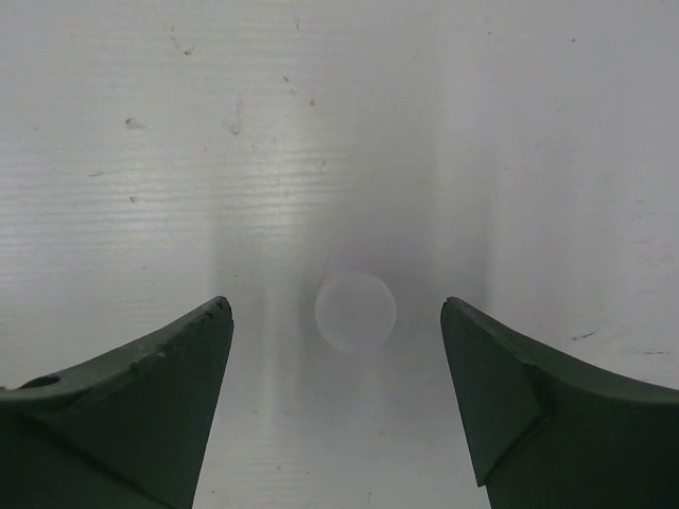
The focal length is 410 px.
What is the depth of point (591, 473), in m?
0.065
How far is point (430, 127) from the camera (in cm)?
20.2
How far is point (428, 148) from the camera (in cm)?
20.3
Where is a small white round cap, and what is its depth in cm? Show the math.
Pixel: (355, 311)
Edge pixels: (315, 304), (395, 320)
Span in pixels = sqrt((395 - 315)^2 + (320 - 304)^2) = 82 px
Actual span: about 4.1 cm
Depth = focal length * actual span / span in pixels = 410 * 4.1 / 82 = 20.5 cm
